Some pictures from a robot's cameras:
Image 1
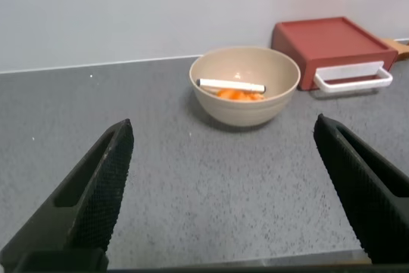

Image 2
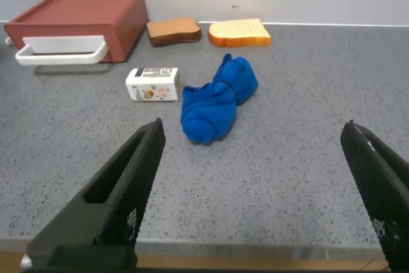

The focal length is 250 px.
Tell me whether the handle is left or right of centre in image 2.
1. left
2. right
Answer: 1
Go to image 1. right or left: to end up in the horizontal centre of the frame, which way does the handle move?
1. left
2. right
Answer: 1
